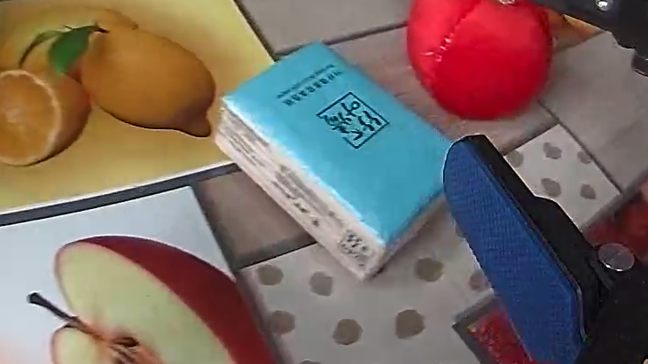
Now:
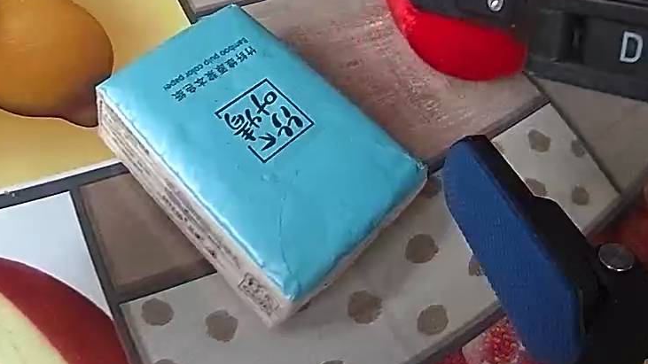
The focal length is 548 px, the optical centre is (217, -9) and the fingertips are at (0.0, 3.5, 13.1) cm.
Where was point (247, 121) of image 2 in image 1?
[341, 120]
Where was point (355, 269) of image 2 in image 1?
[416, 242]
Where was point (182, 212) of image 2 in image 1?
[291, 192]
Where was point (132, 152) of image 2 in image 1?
[249, 149]
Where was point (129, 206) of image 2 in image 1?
[242, 195]
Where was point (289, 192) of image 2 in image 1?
[377, 169]
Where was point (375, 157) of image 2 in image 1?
[432, 148]
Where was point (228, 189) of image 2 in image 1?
[332, 167]
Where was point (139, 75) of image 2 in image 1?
[255, 90]
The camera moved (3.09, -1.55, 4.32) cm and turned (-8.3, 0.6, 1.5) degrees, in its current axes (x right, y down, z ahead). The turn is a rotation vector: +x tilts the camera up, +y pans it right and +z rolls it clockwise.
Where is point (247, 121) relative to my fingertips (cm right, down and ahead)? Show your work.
Same point in image 1: (341, 120)
Lens distortion: small
Without the rotation = (341, 120) rotated by (8.3, -0.6, -1.5) degrees = (334, 35)
Disparity in x = 334 − 247 = 87 px
Pixels from centre = 334 − 217 = 117 px
Depth = (focal length × move right − pixels from centre × move ahead) / disparity = (548 × 3.09 − 117 × 4.32) / 87 = (1693.32 − 505.44) / 87 = 1187.88 / 87 = 13.7 cm
Right of the camera = (x − centre x) × depth / focal length = (247 − 217) × 13.7 / 548 = 0.8 cm
Down from the camera = (y − centre y) × depth / focal length = (121 − (-9)) × 13.7 / 548 = 3.2 cm
Offset = (right, down, depth) − fingertips = (0.8, 3.2, 13.7) − (0.0, 3.5, 13.1) = (0.8, -0.3, 0.6) cm
Is that point where the fingertips would close? maybe
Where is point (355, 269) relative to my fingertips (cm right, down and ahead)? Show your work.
Same point in image 1: (416, 242)
Lens distortion: noticeable, but triangulation still works here
Without the rotation = (416, 242) rotated by (8.3, -0.6, -1.5) degrees = (405, 146)
Disparity in y = 146 − 269 = -123 px
Pixels from centre = 146 − (-9) = 155 px
Depth = (focal length × move down − pixels from centre × move ahead) / disparity = (548 × (-1.55) − 155 × 4.32) / (-123) = (-849.4 − 669.6) / (-123) = -1519 / (-123) = 12.3 cm
Right of the camera ≈ 3.6 cm
Down from the camera ≈ 7.0 cm
Offset = (right, down, depth) − fingertips = (3.6, 7.0, 12.3) − (0.0, 3.5, 13.1) = (3.6, 3.5, -0.8) cm
Is that point where the fingertips would close? no
